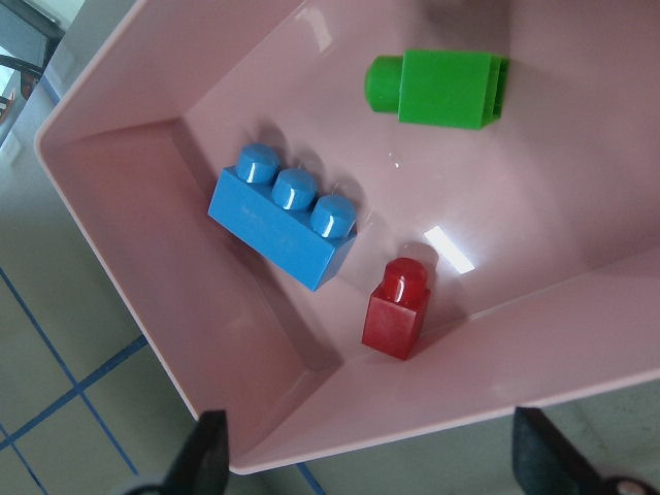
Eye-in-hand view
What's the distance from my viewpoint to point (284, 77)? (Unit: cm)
The camera is 31.2 cm from point (284, 77).
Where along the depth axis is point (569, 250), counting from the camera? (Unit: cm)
Roughly 26.8 cm from the viewpoint.
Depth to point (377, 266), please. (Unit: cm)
It's roughly 32.7 cm from the lens.
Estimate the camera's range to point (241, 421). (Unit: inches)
About 12.6 in from the camera.
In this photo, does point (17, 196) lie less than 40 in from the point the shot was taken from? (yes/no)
Yes.
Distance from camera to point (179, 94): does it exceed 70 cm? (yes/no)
No.
